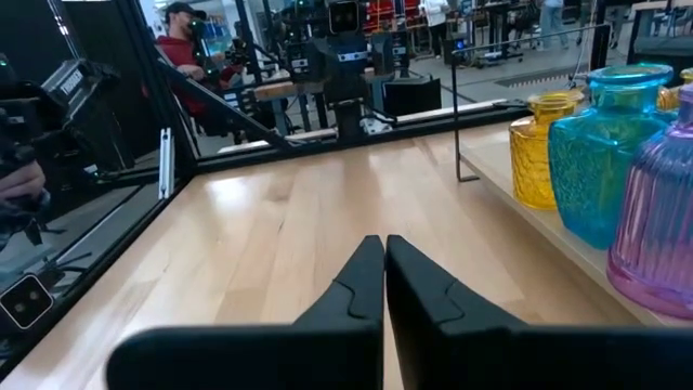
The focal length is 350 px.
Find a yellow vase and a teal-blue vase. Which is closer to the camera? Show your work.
Yellow vase: pixel (552, 104), depth: about 31.1 cm
Teal-blue vase: pixel (596, 137), depth: about 23.5 cm
Compare the depths: 23.5 < 31.1
Closer to the camera: teal-blue vase
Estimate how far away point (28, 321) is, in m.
0.35
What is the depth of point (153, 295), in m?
0.39
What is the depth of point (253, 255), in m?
0.43
